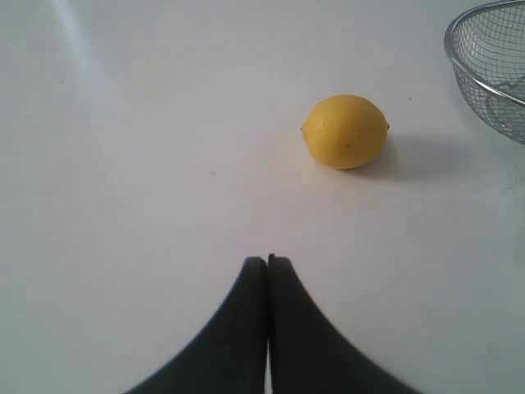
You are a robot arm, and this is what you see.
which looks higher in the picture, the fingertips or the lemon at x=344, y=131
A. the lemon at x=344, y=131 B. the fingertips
A
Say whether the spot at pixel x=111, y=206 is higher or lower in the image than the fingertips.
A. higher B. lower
A
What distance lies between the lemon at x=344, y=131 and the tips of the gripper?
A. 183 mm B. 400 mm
A
